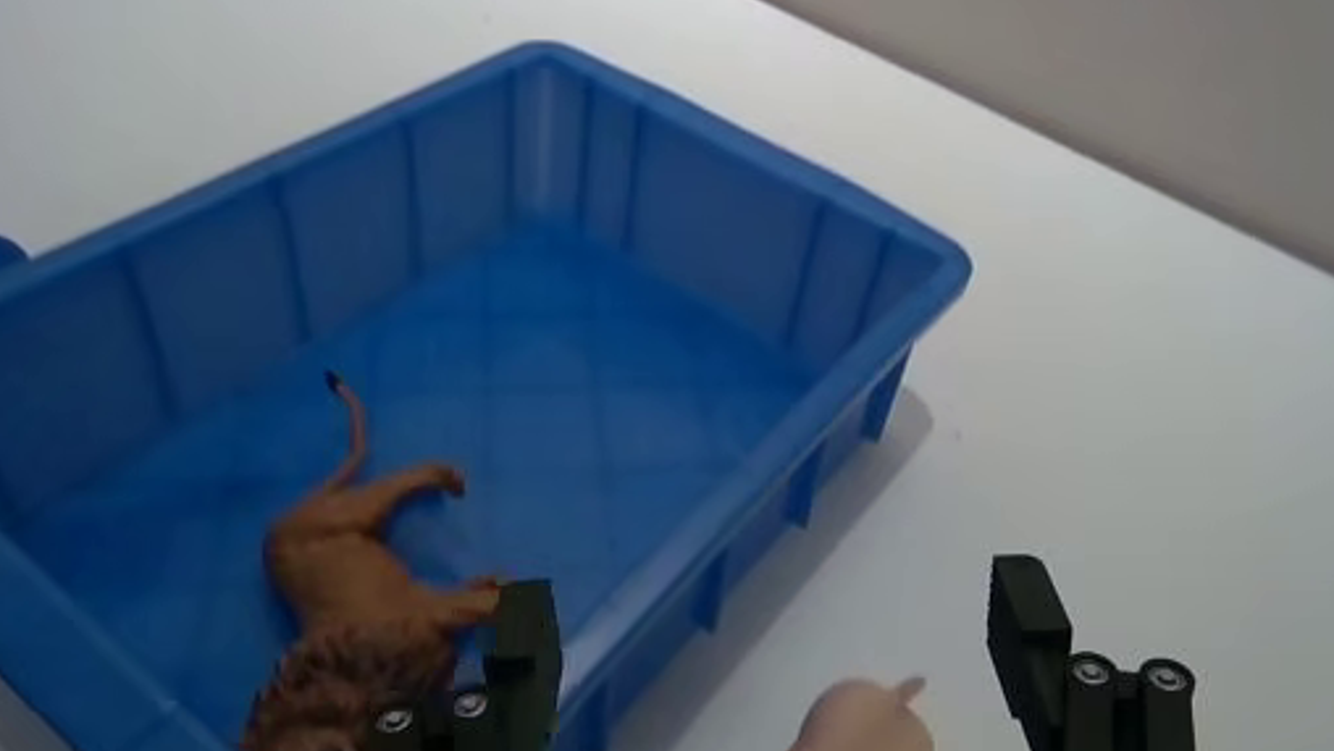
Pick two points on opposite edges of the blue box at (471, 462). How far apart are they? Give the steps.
True span ≈ 17.8 cm
Edge pixels: (168, 203), (682, 642)
Span in the image = √((682 - 168)² + (642 - 203)²) = 676 px
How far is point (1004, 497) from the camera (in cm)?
34.6
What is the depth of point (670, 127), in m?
0.349
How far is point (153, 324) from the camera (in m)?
0.278
